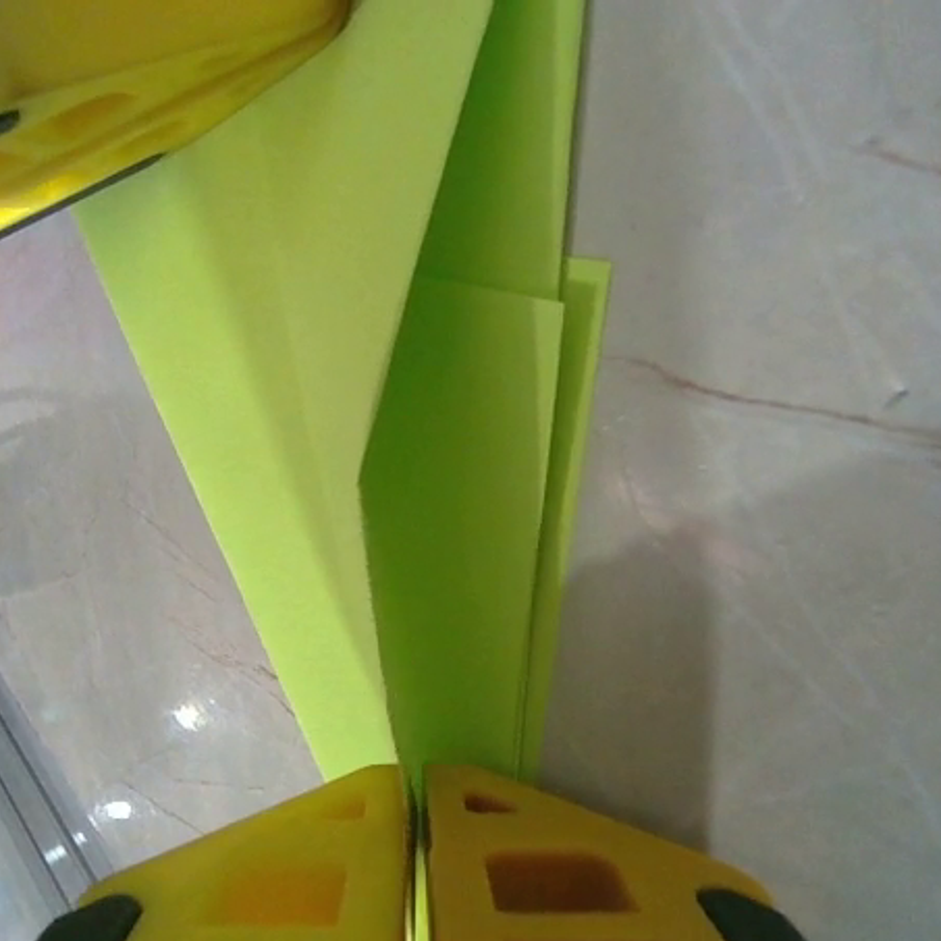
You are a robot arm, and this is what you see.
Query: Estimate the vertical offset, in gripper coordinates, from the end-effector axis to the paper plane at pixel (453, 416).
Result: Up 0.04 m.
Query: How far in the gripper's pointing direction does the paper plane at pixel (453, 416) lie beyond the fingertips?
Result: About 0.01 m.
